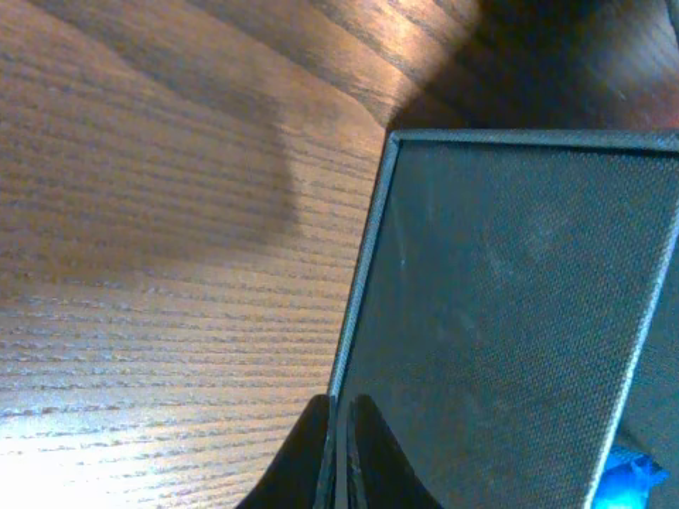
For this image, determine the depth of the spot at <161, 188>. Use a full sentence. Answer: The spot at <161, 188> appears at a camera distance of 107 mm.
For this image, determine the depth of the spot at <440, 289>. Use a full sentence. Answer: The spot at <440, 289> appears at a camera distance of 124 mm.
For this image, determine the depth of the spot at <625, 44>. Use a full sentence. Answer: The spot at <625, 44> appears at a camera distance of 208 mm.
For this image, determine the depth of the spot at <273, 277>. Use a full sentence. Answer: The spot at <273, 277> appears at a camera distance of 130 mm.
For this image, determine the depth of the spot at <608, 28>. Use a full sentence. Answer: The spot at <608, 28> appears at a camera distance of 197 mm.
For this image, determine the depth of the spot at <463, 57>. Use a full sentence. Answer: The spot at <463, 57> appears at a camera distance of 152 mm.
